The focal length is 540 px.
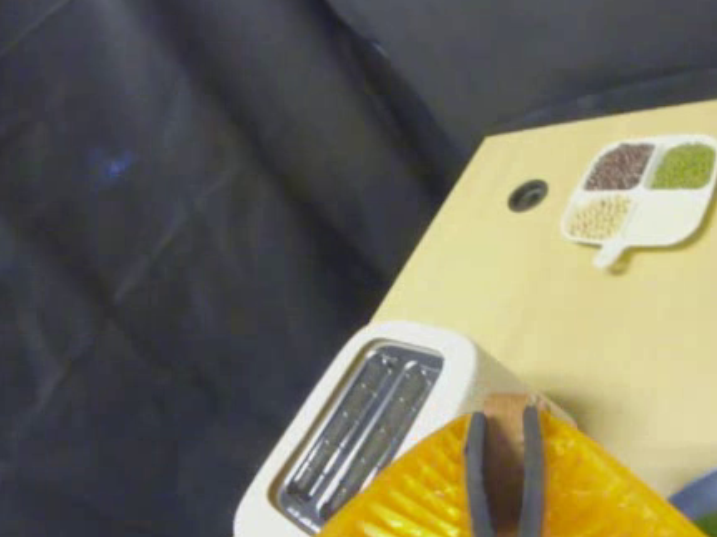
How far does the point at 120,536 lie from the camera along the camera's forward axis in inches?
28.82

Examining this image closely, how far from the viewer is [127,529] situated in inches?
29.03

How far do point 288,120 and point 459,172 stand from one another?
0.338 meters

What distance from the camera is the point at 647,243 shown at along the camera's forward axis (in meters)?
0.454

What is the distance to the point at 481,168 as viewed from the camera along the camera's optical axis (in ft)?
2.508

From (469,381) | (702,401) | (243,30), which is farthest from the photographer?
(243,30)

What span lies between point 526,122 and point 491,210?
0.807 feet

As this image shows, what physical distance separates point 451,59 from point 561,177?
1.049 ft

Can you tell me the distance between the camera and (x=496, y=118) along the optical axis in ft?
2.764

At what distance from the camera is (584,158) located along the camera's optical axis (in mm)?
617

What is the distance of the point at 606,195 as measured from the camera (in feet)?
1.716

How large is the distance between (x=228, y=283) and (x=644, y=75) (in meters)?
0.691

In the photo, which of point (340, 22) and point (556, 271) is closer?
point (556, 271)

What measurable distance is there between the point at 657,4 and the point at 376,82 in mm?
491

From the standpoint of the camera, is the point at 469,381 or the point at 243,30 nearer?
the point at 469,381

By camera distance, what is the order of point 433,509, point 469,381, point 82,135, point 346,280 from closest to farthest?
point 433,509 → point 469,381 → point 82,135 → point 346,280

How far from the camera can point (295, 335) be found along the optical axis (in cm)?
86.0

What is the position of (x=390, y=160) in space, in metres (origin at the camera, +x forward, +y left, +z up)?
(0.912, -0.050, 0.209)

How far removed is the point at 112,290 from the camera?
72.9 centimetres

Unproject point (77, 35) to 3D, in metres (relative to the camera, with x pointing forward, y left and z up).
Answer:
(0.656, 0.441, 0.355)

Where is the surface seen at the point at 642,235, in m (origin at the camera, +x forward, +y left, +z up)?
(0.462, -0.265, 0.032)

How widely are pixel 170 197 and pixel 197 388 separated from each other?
0.319m

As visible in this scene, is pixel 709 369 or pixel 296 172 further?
pixel 296 172
